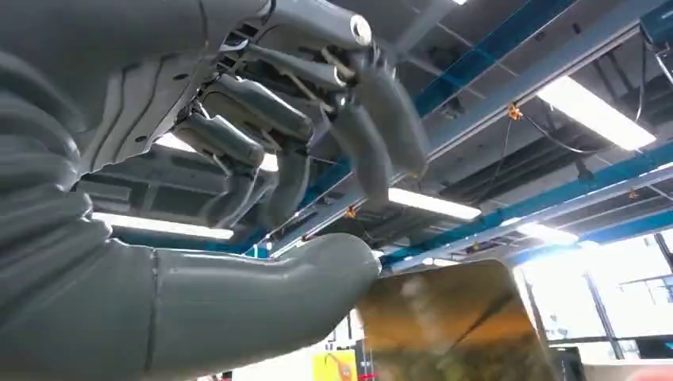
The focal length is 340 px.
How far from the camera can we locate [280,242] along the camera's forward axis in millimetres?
3670

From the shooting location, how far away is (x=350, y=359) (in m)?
0.459

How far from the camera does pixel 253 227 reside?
367.5 cm
